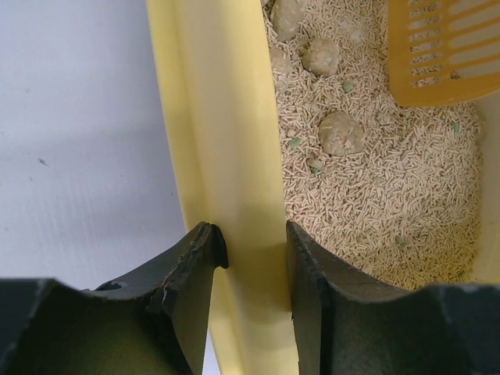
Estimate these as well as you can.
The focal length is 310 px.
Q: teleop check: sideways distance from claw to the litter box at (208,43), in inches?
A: Compared with the fingertips, the litter box at (208,43) sits off to the side by 0.5 inches to the left.
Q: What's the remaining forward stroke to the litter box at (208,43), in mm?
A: Counting only the direction the gripper points, the litter box at (208,43) is ahead of the jaw tips by 18 millimetres.
